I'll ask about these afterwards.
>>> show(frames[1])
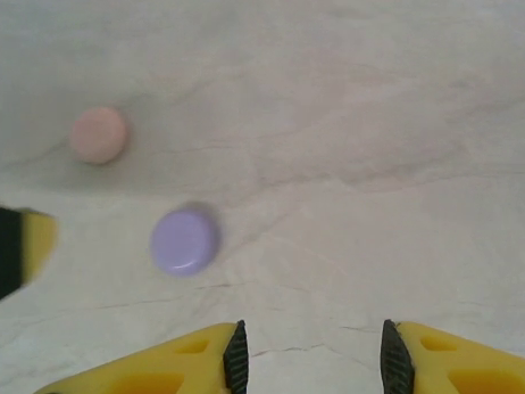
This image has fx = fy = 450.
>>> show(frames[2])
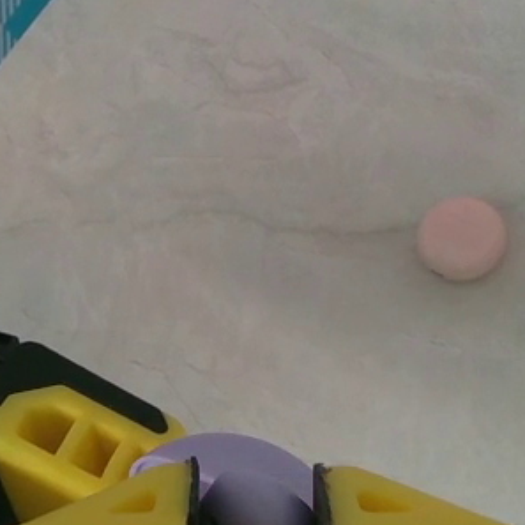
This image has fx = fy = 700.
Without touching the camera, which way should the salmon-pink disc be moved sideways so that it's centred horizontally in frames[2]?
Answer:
left
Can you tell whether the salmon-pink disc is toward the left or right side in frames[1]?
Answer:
left
